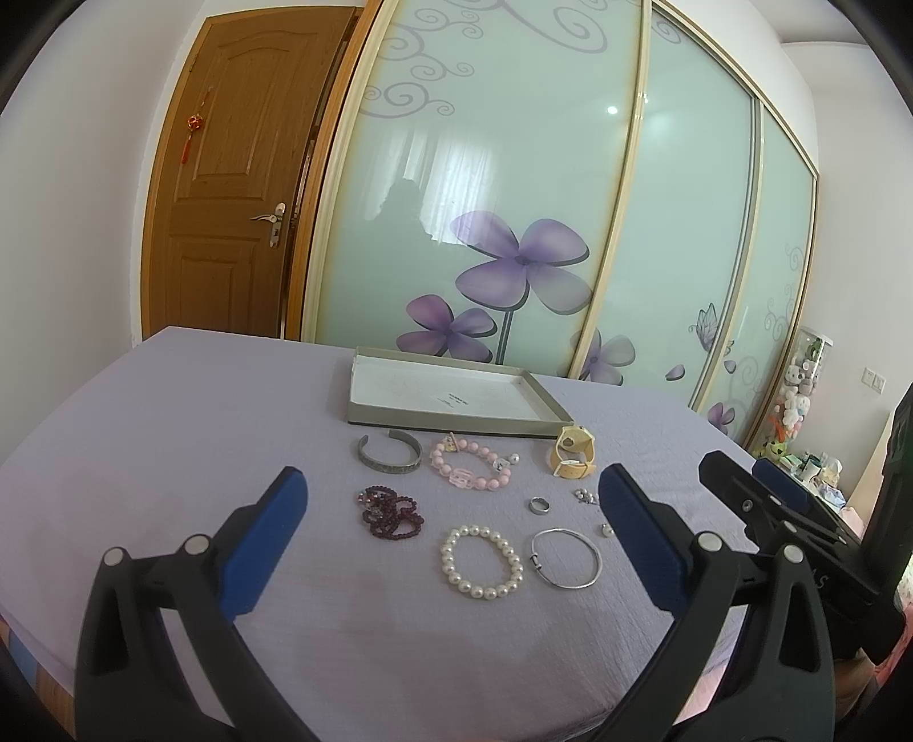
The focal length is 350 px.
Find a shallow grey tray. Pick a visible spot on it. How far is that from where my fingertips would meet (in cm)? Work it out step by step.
Where the fingertips would meet: at (454, 463), depth ≈ 13.1 cm
Shallow grey tray: at (366, 419), depth ≈ 38.9 cm
Ahead = object depth - fingertip depth = 38.9 - 13.1 = 25.8 cm
Right of the fingertips ≈ -10.2 cm
Down from the fingertips ≈ 1.9 cm
Straight-line distance = sqrt(ahead^2 + right^2 + down^2) = sqrt(25.8^2 + (-10.2)^2 + 1.9^2) = 27.8 cm
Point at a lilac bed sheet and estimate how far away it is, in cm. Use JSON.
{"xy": [172, 434], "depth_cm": 27.5}
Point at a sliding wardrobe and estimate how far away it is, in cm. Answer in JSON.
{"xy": [514, 200], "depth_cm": 86.7}
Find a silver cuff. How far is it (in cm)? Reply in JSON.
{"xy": [390, 455], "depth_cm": 35.4}
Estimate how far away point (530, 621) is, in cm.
19.9
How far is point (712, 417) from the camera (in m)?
1.452
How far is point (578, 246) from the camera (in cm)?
95.7
